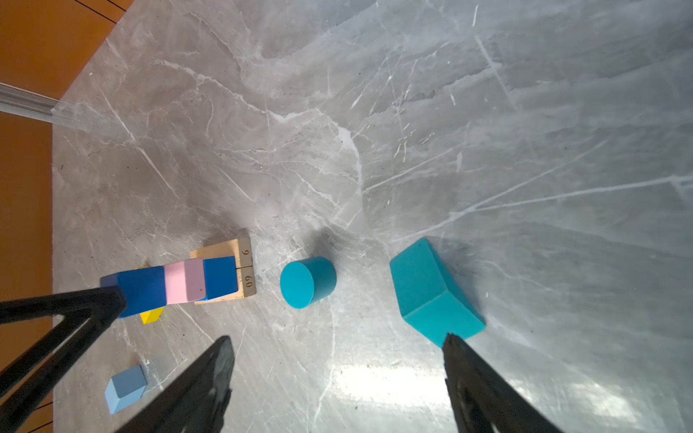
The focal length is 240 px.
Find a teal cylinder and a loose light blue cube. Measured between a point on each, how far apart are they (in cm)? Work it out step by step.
Teal cylinder: at (307, 281), depth ≈ 16.2 cm
Loose light blue cube: at (125, 388), depth ≈ 29.8 cm
Gap across the image ≈ 29.0 cm
Depth gap = 29.8 − 16.2 = 13.6 cm
Distance = √(gap across the image² + depth gap²) = √(29.0² + 13.6²) = 32.0 cm
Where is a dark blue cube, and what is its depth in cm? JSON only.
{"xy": [144, 287], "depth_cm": 18.0}
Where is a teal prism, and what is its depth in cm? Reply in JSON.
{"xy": [435, 293], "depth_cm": 12.6}
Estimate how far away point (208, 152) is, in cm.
27.2
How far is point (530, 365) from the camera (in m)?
0.128
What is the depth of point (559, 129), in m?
0.126
